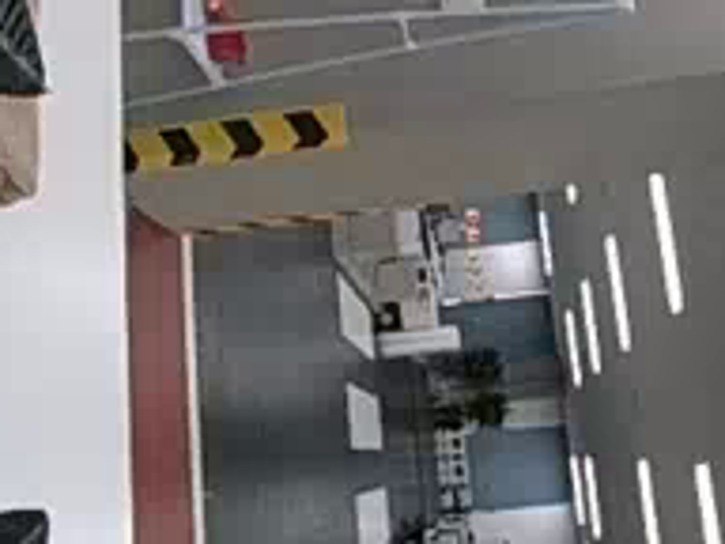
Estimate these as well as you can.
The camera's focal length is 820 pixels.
Q1. Estimate depth: pixel <496, 375>. Report lengths in meters. Answer in JSON.
A1. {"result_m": 10.41}

Q2. In terms of depth, which comes first from the camera: pixel <685, 1> or pixel <511, 470>? Answer in JSON.
A2. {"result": "pixel <685, 1>"}

Q3. Pixel <205, 300> is further than pixel <326, 175> by how much? Report lengths in meters. Answer in JSON.
A3. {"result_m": 0.94}

Q4. What's the depth of pixel <326, 164> in this frame? Report lengths in meters. Answer in JSON.
A4. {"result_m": 2.55}

Q5. What's the distance from my viewpoint to pixel <383, 100>? Report lengths in meters. Answer in JSON.
A5. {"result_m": 2.32}

